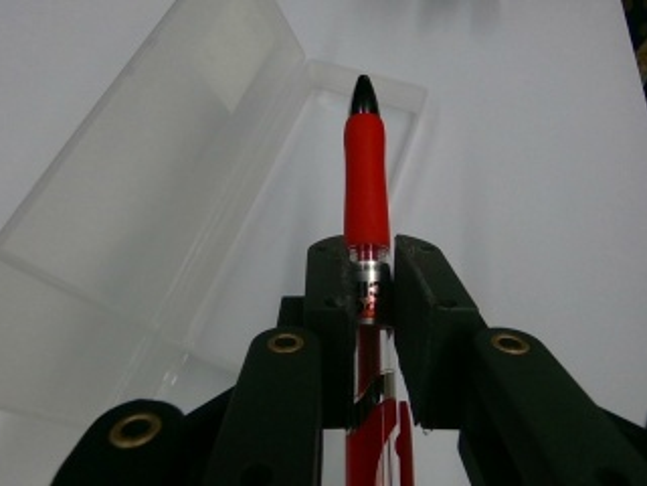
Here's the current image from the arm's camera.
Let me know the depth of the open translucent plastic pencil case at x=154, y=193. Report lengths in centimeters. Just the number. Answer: 19.0
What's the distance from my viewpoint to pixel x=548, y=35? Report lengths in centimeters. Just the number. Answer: 27.7
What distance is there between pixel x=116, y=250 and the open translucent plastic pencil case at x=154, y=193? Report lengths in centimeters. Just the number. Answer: 2.9
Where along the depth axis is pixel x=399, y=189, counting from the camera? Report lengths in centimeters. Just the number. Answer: 23.6
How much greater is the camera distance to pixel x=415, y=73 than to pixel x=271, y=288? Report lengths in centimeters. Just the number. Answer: 5.3
